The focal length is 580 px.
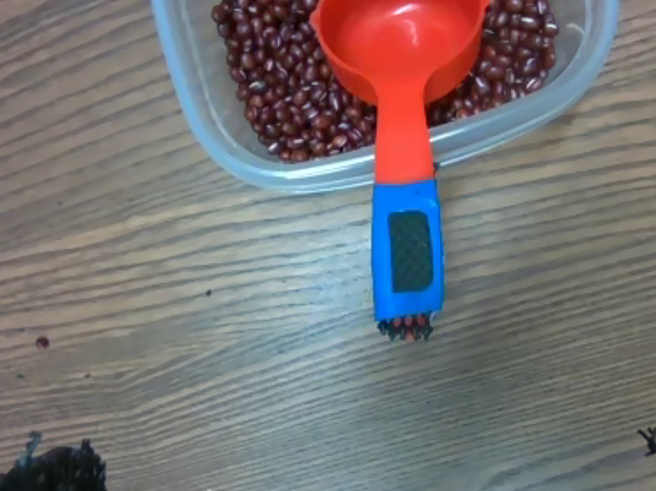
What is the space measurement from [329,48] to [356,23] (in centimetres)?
2.4

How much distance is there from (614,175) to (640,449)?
0.131 m

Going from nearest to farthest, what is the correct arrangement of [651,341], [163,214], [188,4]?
[188,4], [651,341], [163,214]

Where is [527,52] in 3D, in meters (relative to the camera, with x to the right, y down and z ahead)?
(0.082, -0.079, 0.229)

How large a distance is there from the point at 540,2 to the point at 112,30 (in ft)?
0.666

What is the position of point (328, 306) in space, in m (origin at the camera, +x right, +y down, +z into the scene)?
(0.001, 0.030, 0.280)

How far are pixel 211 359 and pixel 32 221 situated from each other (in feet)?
0.374

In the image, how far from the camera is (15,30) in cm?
30.5

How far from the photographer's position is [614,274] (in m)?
0.257

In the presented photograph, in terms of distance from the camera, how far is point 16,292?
305 millimetres

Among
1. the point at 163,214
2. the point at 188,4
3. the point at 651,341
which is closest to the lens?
the point at 188,4

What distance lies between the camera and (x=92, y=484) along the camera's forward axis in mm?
96

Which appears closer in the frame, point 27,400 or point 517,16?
point 517,16

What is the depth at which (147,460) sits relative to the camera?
0.294m

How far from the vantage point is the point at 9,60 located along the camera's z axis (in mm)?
306

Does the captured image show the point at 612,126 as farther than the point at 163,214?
No

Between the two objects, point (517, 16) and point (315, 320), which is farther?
point (315, 320)

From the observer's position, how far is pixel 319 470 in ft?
0.920

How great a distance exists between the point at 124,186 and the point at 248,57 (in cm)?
9.6

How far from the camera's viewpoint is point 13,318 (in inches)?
12.04

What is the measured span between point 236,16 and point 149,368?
0.171 m

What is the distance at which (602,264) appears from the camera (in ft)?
0.847

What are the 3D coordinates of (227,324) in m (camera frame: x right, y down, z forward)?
(-0.049, 0.039, 0.288)
